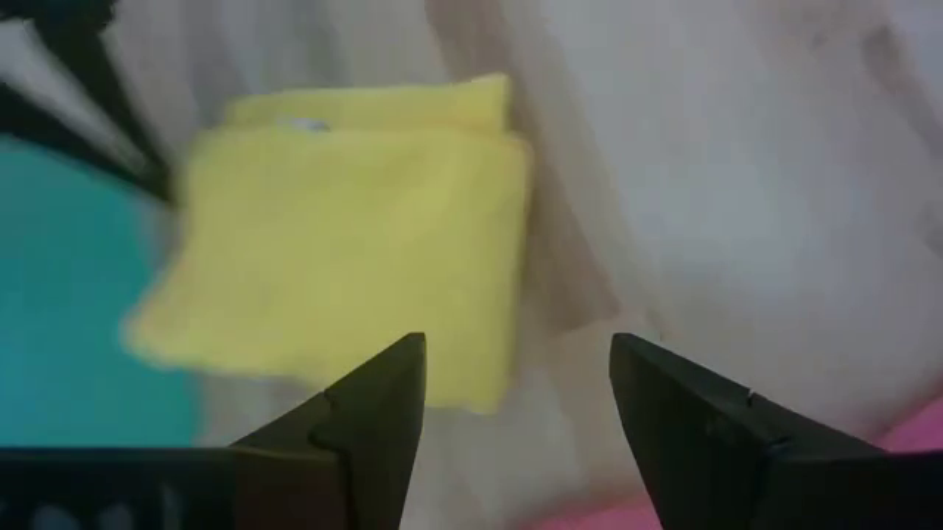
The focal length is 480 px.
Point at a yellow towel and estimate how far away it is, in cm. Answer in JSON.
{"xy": [351, 245], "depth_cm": 16.6}
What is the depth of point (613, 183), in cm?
16.7
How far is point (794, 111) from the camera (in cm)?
14.8
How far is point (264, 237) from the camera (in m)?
0.174
